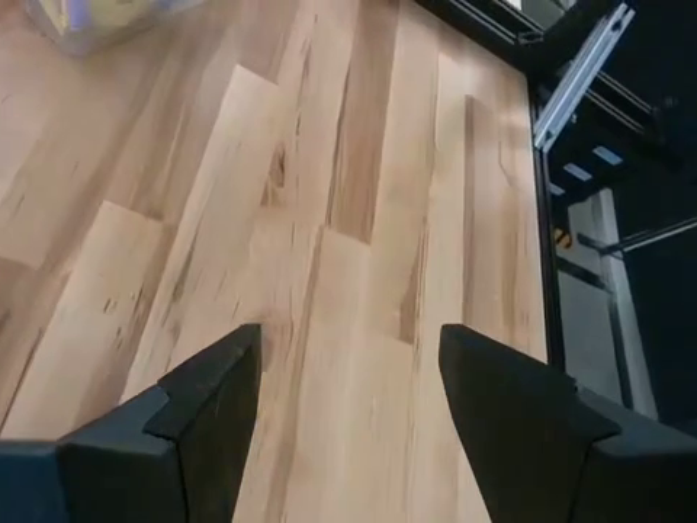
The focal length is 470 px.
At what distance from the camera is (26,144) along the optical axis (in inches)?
9.55

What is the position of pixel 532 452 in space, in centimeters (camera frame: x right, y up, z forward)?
(2.8, -2.9, 7.3)

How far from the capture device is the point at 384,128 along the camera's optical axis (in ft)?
1.315

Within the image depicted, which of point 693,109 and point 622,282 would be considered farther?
point 622,282

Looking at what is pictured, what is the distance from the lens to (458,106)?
470mm

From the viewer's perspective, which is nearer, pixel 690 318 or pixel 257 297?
pixel 257 297

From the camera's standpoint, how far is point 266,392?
0.267 meters

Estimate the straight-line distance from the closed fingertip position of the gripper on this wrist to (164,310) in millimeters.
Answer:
176

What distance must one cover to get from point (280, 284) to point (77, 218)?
12.2 centimetres

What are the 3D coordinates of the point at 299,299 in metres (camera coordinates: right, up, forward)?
(-0.031, -0.025, 0.299)

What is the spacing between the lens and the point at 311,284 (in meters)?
0.308

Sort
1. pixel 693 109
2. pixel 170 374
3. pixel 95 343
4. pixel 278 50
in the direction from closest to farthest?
pixel 170 374, pixel 95 343, pixel 278 50, pixel 693 109

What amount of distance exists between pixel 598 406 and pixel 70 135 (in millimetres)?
285

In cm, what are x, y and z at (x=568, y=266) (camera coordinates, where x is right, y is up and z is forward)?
(91.4, -2.1, 202.4)

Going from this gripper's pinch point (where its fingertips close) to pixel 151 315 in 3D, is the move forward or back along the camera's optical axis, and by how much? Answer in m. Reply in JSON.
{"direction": "forward", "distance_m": 0.138}

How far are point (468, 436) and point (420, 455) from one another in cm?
23.3

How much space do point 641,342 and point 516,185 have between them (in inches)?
77.15

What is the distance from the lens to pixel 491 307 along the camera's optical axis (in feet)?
1.288

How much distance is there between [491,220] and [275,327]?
24.2 cm

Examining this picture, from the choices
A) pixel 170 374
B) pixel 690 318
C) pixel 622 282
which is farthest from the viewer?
pixel 622 282

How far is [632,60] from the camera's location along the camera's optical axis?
628mm

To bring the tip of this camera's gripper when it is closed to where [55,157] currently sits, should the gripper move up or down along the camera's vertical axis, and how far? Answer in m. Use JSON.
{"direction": "up", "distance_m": 0.078}

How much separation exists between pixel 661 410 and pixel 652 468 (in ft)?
7.503

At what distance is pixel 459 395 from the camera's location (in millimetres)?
97

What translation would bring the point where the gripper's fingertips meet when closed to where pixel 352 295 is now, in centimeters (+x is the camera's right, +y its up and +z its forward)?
(0.0, -0.3, 21.2)

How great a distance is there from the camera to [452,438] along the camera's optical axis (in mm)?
325

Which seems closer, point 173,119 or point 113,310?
point 113,310
